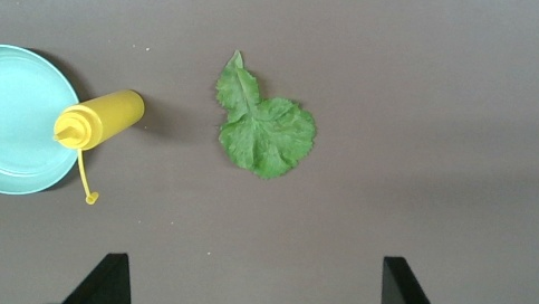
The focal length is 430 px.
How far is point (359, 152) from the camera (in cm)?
58.2
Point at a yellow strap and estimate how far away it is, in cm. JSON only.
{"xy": [90, 197], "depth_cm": 47.0}
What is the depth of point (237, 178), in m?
0.591
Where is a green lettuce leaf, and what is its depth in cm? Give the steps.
Pixel: (267, 135)
Opposite edges: (217, 90), (298, 161)
Span in the image = √((298 − 217)² + (161 − 90)²) = 108 px
True span ≈ 14.3 cm
Distance from the camera = focal length × true span / span in the image = 430 × 14.3 / 108 = 56.9 cm
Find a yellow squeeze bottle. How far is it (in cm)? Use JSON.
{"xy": [86, 124], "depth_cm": 42.4}
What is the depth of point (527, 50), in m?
0.554
